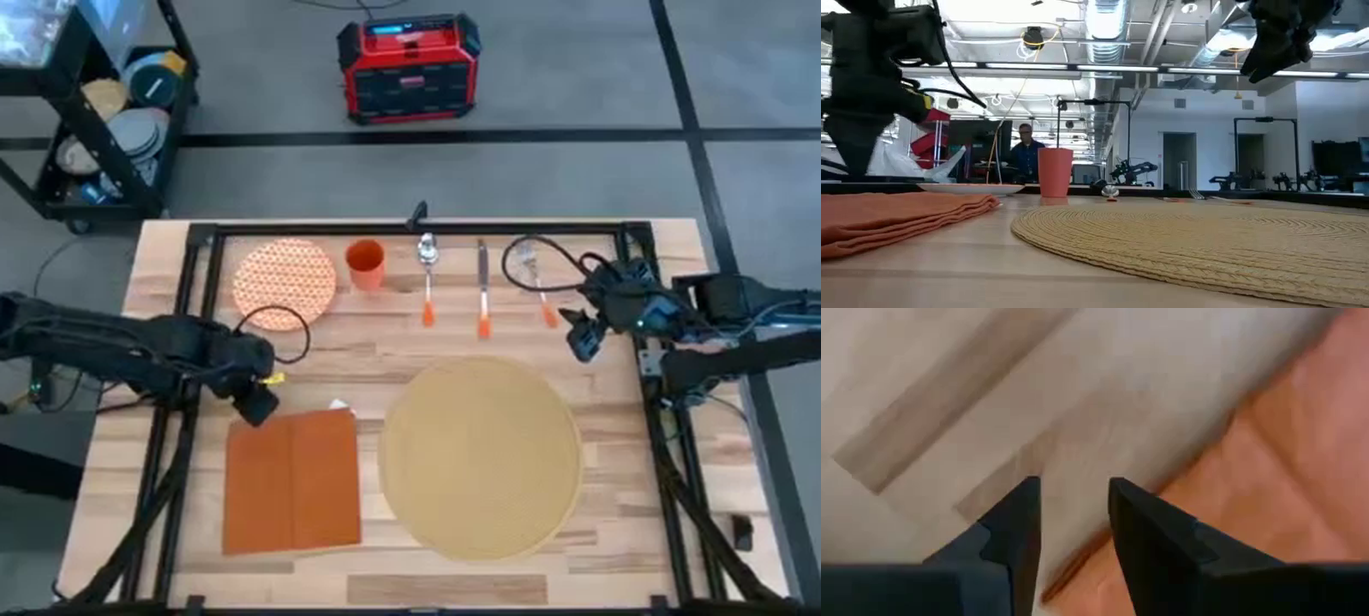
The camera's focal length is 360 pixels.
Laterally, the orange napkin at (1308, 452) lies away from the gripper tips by 10.7 cm right.
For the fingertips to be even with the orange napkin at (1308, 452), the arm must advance 5.0 cm.
